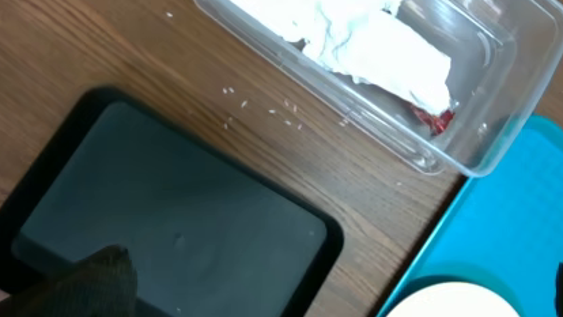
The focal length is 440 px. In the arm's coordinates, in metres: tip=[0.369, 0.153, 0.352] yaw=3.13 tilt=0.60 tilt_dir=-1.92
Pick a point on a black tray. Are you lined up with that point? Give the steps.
Black tray: pixel (127, 185)
Where the gripper would land if it went straight down: (269, 182)
Gap right in the picture ~ -0.132 m
Gap up in the picture ~ -0.004 m
Picture right, in the arm's axes = (cos(yaw), sin(yaw)) = (cos(3.13), sin(3.13)) = (-1.000, 0.012)
Picture up, in the arm's axes = (-sin(yaw), cos(yaw)) = (-0.012, -1.000)
Move = gap right * picture right + gap up * picture up = -0.132 * (-1.000, 0.012) + (-0.004) * (-0.012, -1.000) = (0.132, 0.002) m
New position = tip + move = (0.369, 0.153) + (0.132, 0.002) = (0.501, 0.155) m
Length of the move = sqrt(0.132**2 + 0.002**2) = 0.132 m
Lined up (within 0.02 m)? 0.132 >= 0.02, so no
